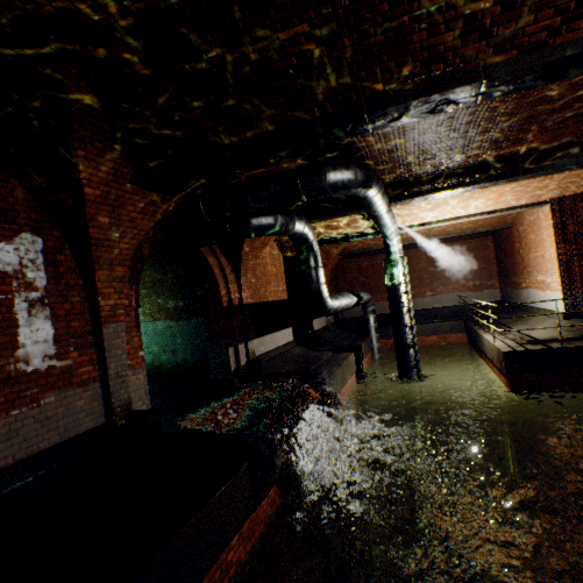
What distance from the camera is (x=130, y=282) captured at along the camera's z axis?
668 centimetres

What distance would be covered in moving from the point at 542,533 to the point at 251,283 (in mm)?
10553

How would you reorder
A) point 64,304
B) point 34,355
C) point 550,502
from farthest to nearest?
point 550,502 → point 64,304 → point 34,355

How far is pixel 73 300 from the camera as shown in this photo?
5.66 metres

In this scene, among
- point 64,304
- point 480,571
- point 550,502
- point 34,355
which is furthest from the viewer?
point 550,502

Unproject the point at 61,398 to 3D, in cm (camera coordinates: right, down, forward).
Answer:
(-327, 152, 524)

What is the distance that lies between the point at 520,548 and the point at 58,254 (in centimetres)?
1254

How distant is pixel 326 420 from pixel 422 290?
1557 centimetres

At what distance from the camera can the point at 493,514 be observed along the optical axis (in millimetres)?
10845

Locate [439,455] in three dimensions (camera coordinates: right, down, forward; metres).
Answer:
(6.27, 6.96, 15.71)

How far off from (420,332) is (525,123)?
15.6m

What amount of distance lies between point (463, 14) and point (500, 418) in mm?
12985

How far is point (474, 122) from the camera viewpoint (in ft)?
20.5

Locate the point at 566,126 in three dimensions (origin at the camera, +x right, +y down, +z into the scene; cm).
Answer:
(499, -300, 685)

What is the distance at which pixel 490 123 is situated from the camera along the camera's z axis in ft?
21.1

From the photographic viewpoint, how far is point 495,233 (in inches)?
820

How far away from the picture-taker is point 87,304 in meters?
5.89

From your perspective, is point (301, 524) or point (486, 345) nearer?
point (301, 524)

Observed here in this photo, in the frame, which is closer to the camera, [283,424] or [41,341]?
[41,341]

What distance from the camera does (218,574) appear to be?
174 inches

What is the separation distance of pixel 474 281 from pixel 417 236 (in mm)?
6513

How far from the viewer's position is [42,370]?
16.6 feet

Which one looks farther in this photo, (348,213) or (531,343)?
(531,343)
